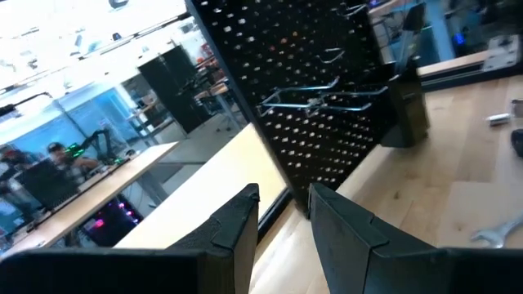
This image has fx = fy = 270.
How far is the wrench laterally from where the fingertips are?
right by 9.9 inches
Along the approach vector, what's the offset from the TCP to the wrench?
5.9 inches
